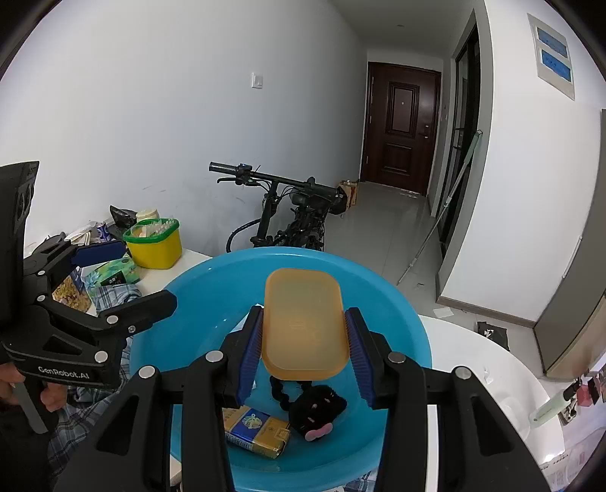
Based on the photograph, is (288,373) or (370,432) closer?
(288,373)

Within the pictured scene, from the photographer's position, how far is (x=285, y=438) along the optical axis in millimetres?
185

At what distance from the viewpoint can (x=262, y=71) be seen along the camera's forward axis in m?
1.004

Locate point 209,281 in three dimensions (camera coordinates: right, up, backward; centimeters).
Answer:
(-14.1, -4.3, -33.7)

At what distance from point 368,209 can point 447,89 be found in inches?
82.82

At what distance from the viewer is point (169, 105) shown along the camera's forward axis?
25.38 inches

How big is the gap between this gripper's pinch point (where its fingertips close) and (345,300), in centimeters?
23.3

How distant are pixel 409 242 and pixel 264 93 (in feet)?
6.153

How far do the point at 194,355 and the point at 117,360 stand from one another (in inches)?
9.53

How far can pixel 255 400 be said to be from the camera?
0.822 feet

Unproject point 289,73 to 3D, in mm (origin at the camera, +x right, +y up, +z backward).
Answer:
(-79, 1206, -1222)

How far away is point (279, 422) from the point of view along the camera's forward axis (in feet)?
0.679

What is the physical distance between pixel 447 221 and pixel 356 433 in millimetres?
2431

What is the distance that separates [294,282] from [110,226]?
703 millimetres

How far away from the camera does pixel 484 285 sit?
3.901ft

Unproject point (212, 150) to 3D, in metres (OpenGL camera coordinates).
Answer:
(-0.408, 0.467, -0.938)

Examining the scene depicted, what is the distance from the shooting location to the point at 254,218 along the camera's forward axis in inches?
55.64

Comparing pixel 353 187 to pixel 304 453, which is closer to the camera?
pixel 304 453

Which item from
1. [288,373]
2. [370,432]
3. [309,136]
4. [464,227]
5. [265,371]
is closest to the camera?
[288,373]

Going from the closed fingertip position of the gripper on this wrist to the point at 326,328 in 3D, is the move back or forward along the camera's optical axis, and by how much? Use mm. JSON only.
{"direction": "back", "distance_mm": 18}

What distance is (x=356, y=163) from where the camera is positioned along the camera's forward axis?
344.1 cm

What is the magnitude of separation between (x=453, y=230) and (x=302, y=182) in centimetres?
190.8

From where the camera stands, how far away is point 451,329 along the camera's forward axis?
35.2 cm

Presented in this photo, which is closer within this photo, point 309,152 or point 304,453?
point 304,453

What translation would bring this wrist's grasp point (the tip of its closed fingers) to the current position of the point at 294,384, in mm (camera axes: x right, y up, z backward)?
(-11, -136, -142)

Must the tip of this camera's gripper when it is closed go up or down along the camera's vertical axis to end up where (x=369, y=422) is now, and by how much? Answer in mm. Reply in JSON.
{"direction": "down", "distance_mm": 141}

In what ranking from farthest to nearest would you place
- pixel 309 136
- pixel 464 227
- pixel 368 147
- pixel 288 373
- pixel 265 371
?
pixel 368 147 → pixel 309 136 → pixel 464 227 → pixel 265 371 → pixel 288 373
